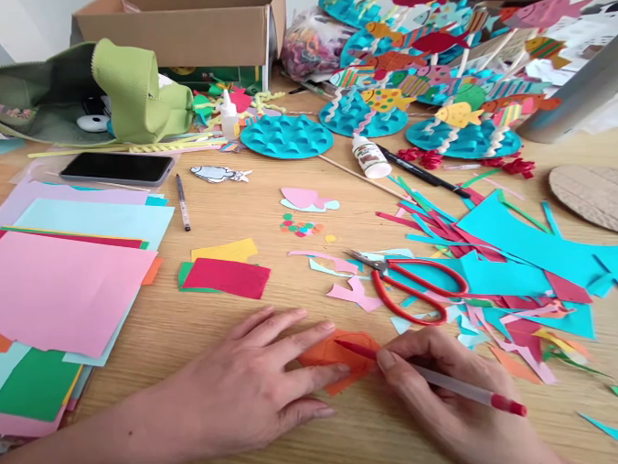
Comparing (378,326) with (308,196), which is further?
(308,196)

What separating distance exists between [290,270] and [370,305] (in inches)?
3.47

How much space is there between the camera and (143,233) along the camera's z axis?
1.023 feet

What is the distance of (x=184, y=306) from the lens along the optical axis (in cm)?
28.1

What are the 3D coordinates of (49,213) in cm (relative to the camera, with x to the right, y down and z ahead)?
(-34.6, -3.1, 31.0)

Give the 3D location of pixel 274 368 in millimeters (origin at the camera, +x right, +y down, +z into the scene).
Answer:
(-27, 132, 218)

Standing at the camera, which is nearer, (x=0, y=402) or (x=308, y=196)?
(x=0, y=402)

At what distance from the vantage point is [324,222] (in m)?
0.370

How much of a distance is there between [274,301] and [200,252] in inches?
4.39

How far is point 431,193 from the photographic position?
42.3 cm

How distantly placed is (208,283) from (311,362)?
0.135 metres

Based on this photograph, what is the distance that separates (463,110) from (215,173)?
34.7cm

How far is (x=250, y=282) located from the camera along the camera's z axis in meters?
0.305

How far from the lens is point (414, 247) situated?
365 mm

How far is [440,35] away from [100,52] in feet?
1.527

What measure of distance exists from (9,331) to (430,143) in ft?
1.999

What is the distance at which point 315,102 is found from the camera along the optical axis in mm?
558

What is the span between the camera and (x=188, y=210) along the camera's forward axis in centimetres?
35.3

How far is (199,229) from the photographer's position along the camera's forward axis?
0.339 metres

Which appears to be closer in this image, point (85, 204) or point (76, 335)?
point (76, 335)

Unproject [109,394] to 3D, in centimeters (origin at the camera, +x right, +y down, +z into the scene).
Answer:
(-17.3, 19.0, 22.5)
